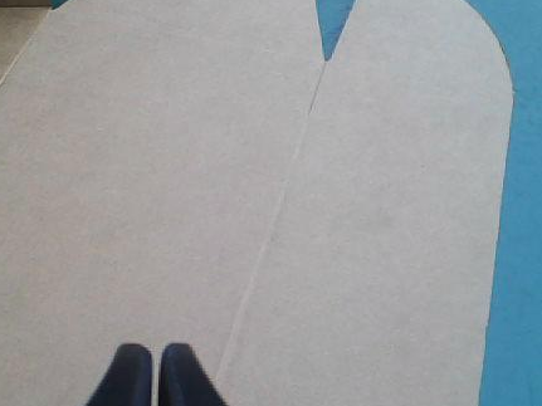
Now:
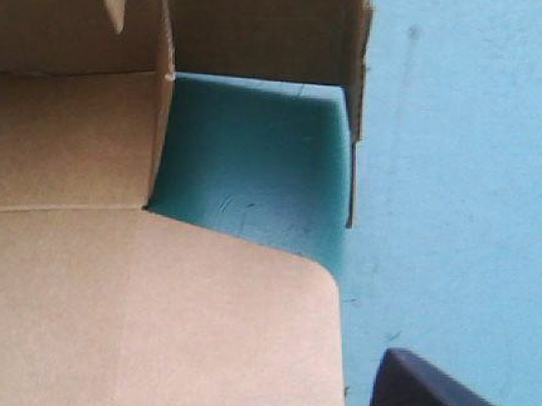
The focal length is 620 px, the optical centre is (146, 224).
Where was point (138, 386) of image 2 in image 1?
hidden
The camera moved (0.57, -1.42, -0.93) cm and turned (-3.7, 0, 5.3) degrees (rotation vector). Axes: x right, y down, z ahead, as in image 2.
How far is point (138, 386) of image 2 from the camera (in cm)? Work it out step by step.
In image 1: hidden, so can't triangulate
Depth by eye ≈ 27.6 cm
